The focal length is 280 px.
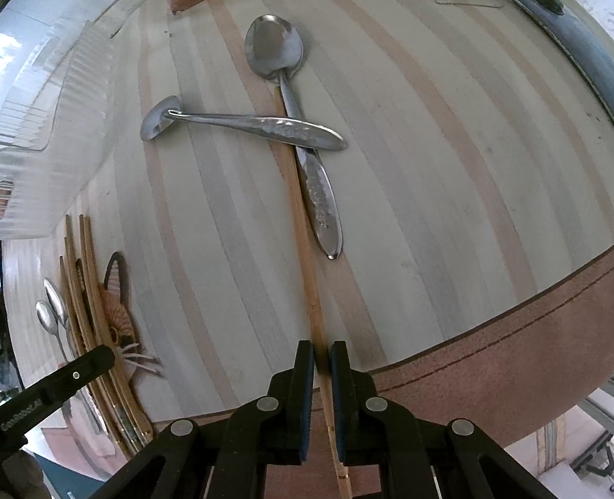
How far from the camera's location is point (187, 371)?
13.4 centimetres

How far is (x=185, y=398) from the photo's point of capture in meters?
0.13

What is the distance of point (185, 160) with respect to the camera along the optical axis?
0.14 metres

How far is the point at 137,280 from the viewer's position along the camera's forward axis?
14.5cm

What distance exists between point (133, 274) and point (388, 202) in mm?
147

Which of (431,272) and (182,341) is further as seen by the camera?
(182,341)

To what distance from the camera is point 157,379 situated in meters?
0.14

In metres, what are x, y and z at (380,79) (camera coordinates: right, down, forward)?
(0.035, -0.087, 0.119)

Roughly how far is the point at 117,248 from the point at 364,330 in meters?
0.16

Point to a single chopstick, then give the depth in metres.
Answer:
(300,224), 0.123 metres

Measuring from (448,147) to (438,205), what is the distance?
0.094ft

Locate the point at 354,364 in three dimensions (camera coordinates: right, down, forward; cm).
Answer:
(2.1, 5.2, 11.8)

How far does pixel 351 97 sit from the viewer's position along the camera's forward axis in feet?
0.40

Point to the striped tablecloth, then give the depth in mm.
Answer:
(438, 174), 110 mm

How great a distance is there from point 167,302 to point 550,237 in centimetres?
19.8

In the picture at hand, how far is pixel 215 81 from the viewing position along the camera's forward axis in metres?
0.14

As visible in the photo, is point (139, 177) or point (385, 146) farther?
point (139, 177)

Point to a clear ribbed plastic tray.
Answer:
[44,130]

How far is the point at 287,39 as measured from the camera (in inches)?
4.94
